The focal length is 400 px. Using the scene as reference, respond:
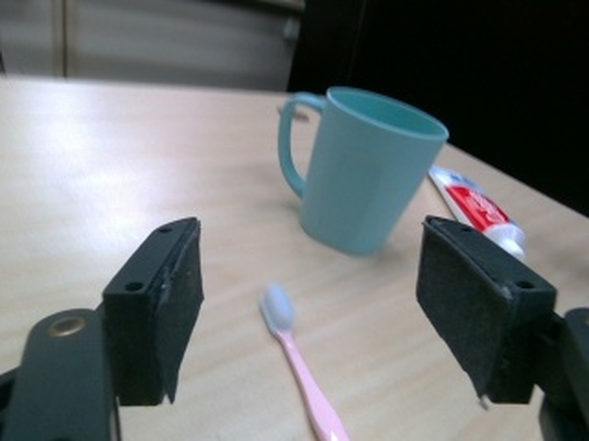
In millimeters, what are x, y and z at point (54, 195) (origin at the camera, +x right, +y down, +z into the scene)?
(-162, -17, 260)

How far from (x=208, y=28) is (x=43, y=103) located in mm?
1323

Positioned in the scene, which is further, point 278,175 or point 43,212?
point 278,175

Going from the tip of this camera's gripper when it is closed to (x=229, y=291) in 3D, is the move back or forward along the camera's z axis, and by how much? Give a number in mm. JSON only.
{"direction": "forward", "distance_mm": 119}

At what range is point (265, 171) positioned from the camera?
38.6cm

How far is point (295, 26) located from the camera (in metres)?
1.76

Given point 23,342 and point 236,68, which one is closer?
point 23,342

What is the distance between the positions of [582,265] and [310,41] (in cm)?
117.7

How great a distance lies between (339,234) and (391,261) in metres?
0.05

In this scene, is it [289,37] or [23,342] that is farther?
[289,37]

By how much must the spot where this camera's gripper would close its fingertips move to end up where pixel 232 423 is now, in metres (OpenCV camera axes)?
(-0.029, 0.079, 0.053)

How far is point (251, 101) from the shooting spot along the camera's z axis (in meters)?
0.57

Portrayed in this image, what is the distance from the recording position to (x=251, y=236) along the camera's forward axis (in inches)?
11.31

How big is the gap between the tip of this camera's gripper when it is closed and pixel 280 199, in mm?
234

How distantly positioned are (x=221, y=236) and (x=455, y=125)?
123.3 cm

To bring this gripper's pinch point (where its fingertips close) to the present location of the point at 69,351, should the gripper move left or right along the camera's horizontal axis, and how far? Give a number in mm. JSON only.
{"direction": "left", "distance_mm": 37}

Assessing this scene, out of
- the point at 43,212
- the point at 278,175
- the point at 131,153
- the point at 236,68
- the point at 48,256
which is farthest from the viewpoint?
the point at 236,68

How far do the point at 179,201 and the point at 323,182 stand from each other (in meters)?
0.11

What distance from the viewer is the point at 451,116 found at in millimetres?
1331

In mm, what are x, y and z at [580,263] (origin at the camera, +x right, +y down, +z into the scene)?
(284, 43, 411)

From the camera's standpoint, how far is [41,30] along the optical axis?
3.886ft

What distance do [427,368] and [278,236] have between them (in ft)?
0.43

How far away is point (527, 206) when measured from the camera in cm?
51.5

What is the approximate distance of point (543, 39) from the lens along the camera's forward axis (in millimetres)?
1113

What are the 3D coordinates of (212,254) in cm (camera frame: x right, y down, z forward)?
(-5.3, 2.2, 25.8)

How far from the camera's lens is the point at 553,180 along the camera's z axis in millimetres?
1132

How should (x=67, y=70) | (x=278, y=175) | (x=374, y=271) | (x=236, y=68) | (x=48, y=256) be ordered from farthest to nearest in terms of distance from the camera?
(x=236, y=68), (x=67, y=70), (x=278, y=175), (x=374, y=271), (x=48, y=256)
